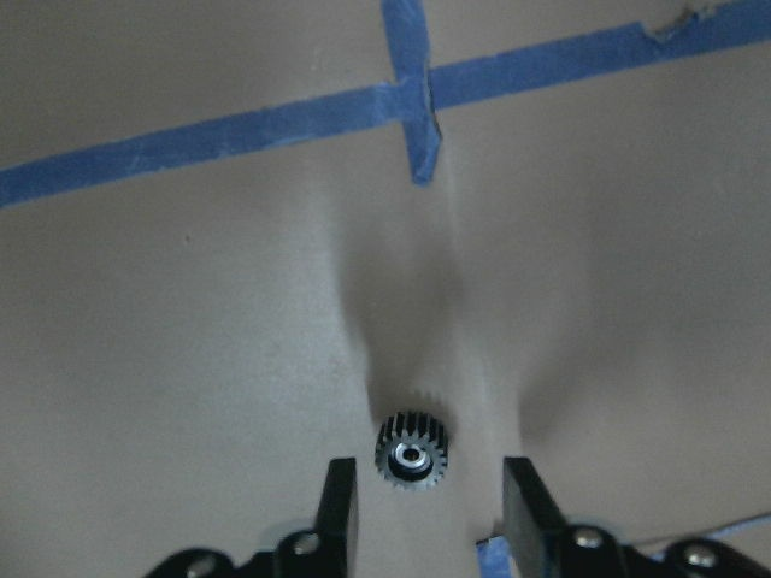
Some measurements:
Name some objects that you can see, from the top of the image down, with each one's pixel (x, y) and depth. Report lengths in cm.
1. blue tape: [739, 23]; 13.0 cm
2. small metal gear: [411, 452]; 16.7 cm

